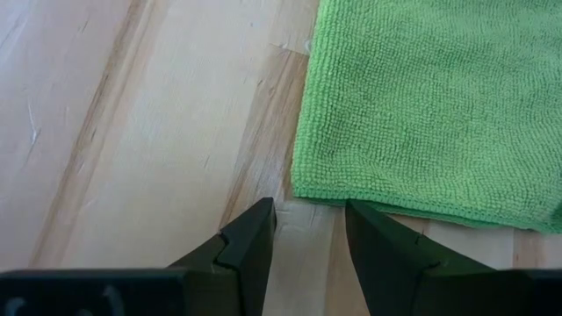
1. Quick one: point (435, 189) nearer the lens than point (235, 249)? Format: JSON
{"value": false}
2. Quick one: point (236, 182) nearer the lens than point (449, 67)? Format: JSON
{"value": true}
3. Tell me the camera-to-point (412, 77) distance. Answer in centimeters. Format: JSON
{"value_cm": 12.3}
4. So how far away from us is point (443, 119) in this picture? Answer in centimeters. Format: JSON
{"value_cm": 12.3}
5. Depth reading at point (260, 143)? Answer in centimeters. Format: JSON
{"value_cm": 10.9}
